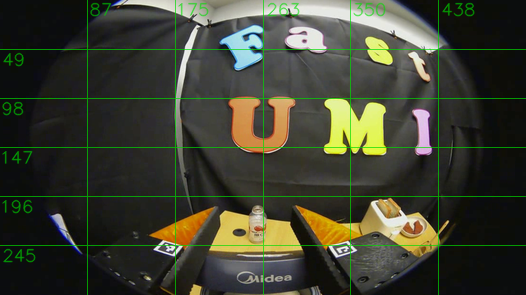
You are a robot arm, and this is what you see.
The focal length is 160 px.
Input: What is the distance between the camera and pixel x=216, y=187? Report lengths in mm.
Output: That's 720mm.
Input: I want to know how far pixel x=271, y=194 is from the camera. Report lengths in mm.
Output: Around 668mm.
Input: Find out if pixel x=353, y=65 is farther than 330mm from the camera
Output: yes
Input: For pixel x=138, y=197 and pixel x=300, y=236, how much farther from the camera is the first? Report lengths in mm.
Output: Depth difference is 398mm.
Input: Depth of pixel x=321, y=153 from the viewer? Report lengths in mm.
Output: 621mm.
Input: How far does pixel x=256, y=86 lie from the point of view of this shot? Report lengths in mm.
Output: Roughly 640mm.
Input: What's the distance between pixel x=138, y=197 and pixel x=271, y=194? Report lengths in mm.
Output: 646mm
